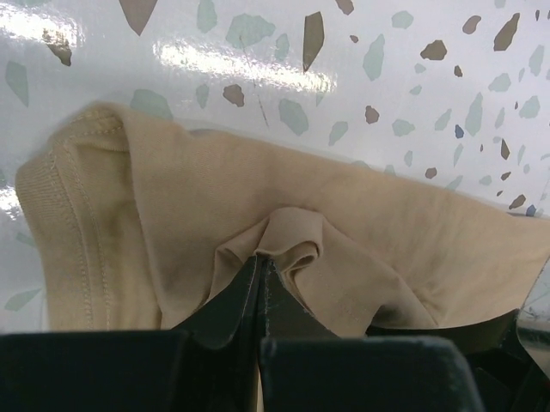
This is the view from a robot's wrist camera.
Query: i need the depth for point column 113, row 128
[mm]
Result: 132 mm
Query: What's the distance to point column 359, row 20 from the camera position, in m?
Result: 0.163 m
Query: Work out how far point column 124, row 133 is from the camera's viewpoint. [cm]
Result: 13.5 cm
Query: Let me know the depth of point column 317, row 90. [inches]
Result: 6.6 in
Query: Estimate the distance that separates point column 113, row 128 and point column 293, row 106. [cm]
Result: 8.2 cm
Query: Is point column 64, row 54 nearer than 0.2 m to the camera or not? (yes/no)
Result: Yes
